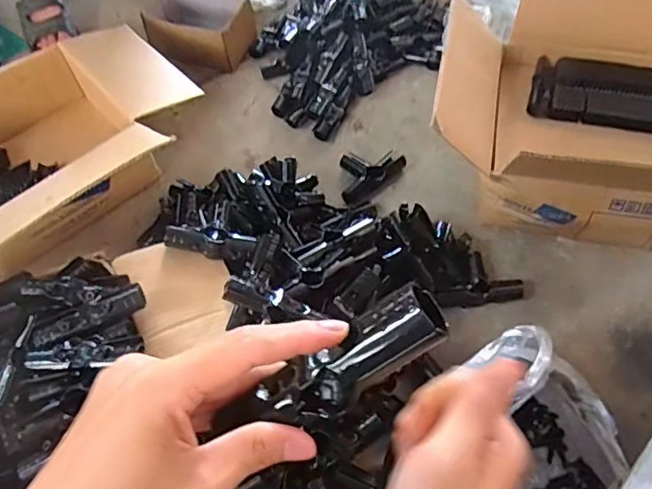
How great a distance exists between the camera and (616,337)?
81.4cm

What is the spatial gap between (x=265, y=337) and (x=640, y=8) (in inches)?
38.17

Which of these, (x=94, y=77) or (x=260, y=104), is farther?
(x=260, y=104)

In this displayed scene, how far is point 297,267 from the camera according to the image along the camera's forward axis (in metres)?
0.712

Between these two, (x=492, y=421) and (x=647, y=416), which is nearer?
(x=492, y=421)

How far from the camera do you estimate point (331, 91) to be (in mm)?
1041

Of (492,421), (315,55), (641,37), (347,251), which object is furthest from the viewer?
(315,55)

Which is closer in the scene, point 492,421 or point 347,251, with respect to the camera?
point 492,421

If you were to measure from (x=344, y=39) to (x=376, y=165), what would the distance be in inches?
11.51

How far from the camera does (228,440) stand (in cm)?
25.1

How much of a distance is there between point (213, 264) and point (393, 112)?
52.8cm

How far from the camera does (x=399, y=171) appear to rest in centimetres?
98.4

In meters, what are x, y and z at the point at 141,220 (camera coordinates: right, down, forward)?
(-0.332, -0.044, 0.974)

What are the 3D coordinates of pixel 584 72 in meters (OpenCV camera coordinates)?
(0.469, -0.313, 0.984)

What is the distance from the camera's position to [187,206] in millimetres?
840

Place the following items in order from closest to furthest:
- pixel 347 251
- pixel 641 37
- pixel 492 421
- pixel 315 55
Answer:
pixel 492 421
pixel 347 251
pixel 641 37
pixel 315 55

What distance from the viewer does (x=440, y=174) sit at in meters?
0.974

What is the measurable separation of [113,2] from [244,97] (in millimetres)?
594

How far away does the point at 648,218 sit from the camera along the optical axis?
82.0 cm

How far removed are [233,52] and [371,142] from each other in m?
0.344

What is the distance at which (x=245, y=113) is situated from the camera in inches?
42.16

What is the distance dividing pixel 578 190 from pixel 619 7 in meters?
0.354

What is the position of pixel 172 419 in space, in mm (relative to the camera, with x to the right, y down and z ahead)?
(-65, 74, 228)
